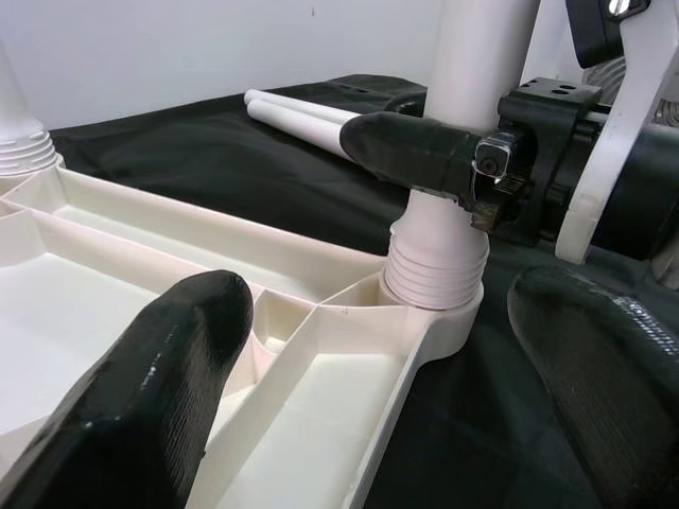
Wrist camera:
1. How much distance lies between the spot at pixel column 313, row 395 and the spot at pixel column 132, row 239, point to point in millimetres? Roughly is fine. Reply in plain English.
About 187 mm.
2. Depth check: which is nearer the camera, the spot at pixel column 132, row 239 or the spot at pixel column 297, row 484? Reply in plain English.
I'd say the spot at pixel column 297, row 484.
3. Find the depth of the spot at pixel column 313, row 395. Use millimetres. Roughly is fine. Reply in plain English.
It's 197 mm away.
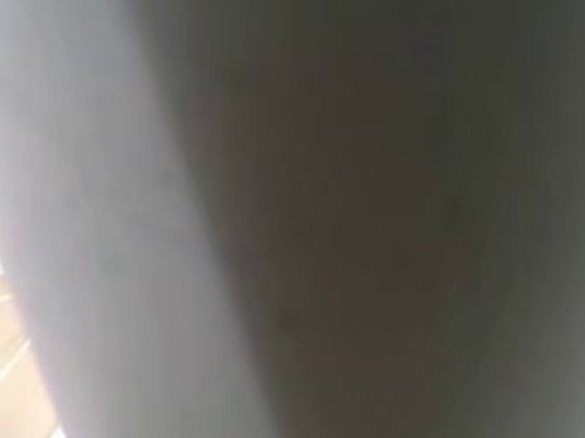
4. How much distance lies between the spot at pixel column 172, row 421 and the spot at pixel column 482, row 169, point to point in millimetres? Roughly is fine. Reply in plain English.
About 29 mm.
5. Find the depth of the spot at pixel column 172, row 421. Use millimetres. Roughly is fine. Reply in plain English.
It's 53 mm away.
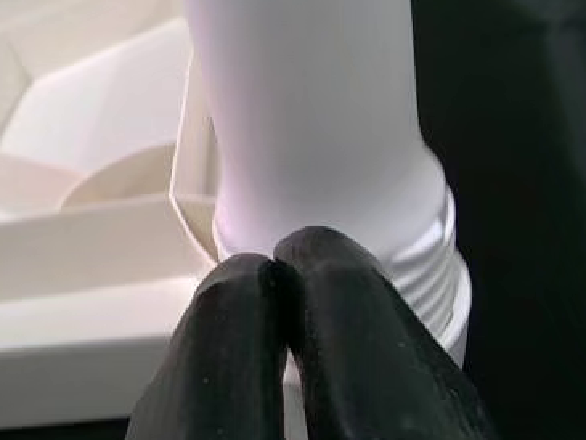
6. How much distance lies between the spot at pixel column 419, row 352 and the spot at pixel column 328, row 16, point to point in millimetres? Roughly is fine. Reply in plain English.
About 54 mm.
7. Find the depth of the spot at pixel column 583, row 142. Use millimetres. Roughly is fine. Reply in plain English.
It's 216 mm away.
